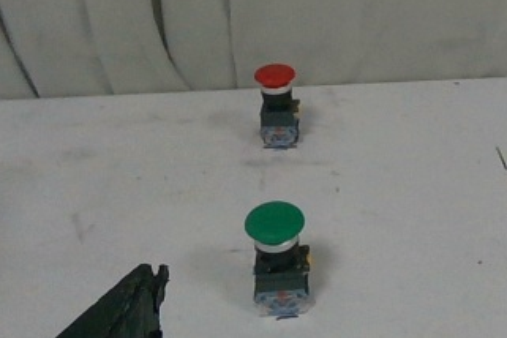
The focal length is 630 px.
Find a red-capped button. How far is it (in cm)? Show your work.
Position in the image: (275, 75)
Edges: (255, 76), (294, 76)
Span in pixels = 294 − 255 = 39 px
Actual span ≈ 3.7 cm
Depth = focal length × actual span ÷ span in pixels = 630 × 3.7 ÷ 39 = 59.8 cm
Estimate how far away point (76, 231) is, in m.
0.52
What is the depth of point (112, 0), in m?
0.63
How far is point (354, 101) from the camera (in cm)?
68.7
